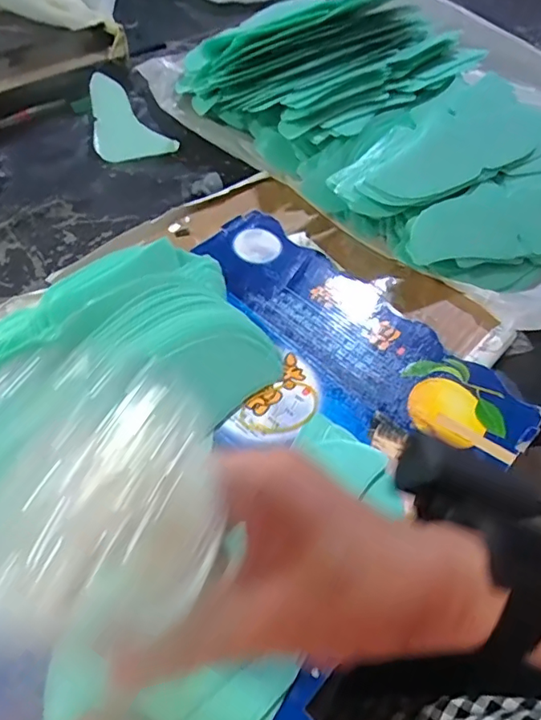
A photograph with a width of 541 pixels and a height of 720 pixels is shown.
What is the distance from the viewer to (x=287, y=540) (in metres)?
0.188

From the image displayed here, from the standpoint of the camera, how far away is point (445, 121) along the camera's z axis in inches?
19.62

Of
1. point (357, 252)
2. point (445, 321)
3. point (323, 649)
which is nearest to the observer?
point (323, 649)

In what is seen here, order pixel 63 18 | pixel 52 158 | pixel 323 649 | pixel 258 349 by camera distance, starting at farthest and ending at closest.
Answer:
pixel 63 18, pixel 52 158, pixel 258 349, pixel 323 649

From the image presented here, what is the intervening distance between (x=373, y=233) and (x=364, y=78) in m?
0.163

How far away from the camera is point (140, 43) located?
2.226 ft

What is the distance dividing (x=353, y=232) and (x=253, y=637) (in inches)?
15.52

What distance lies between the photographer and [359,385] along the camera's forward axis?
15.70 inches

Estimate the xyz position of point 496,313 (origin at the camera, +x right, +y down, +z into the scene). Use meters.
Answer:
(0.189, -0.039, 0.441)

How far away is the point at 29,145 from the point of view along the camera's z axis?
0.549 m

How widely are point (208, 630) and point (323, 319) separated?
287 mm

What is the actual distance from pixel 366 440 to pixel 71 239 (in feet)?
1.058

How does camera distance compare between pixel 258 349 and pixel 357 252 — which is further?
pixel 357 252

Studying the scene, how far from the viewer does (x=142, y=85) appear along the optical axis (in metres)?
0.608

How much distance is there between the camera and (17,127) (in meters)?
0.561

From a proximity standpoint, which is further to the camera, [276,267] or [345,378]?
[276,267]

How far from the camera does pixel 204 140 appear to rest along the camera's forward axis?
575 mm

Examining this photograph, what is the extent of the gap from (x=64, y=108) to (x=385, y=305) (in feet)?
1.358

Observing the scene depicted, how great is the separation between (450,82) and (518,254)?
216 mm

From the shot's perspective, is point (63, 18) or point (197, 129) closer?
point (197, 129)

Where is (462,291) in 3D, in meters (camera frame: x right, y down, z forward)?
(0.168, -0.060, 0.460)

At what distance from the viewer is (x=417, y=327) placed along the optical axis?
432 millimetres

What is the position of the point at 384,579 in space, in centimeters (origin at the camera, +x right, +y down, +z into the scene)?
(4.2, 8.1, 19.3)
